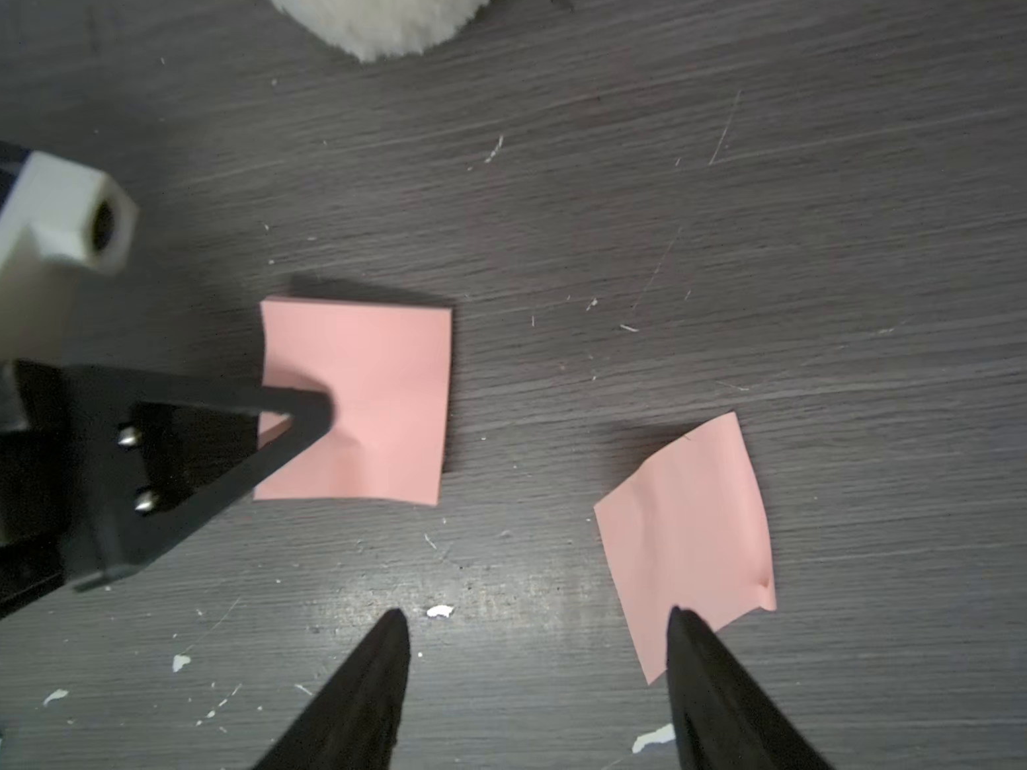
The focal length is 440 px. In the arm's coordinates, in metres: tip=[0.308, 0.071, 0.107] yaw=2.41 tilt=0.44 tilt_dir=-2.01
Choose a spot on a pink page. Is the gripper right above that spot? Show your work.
Pink page: pixel (682, 520)
Where the gripper would land: (580, 492)
Error right in the image ~ 0.043 m
Error up in the image ~ -0.008 m
Image right, in the arm's axes = (cos(yaw), sin(yaw)) = (cos(2.41), sin(2.41)) = (-0.744, 0.668)
Image up, in the arm's axes = (-sin(yaw), cos(yaw)) = (-0.668, -0.744)
Move = error right * image right + error up * image up = 0.043 * (-0.744, 0.668) + (-0.008) * (-0.668, -0.744) = (-0.027, 0.035) m
Target = tip + move = (0.308, 0.071) + (-0.027, 0.035) = (0.281, 0.106) m
Distance to move = sqrt((-0.027)**2 + 0.035**2) = 0.044 m
Lined up (within 0.02 m)? 0.044 >= 0.02, so no
